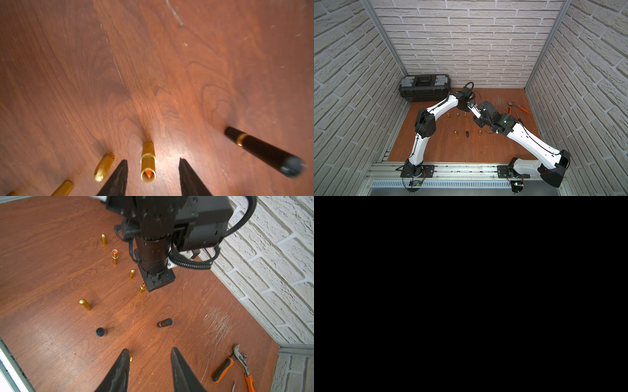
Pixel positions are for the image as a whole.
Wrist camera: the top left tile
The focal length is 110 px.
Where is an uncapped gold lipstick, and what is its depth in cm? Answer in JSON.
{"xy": [148, 162], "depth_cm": 12.9}
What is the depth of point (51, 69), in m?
0.16
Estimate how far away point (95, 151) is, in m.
0.17
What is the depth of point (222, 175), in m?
0.19
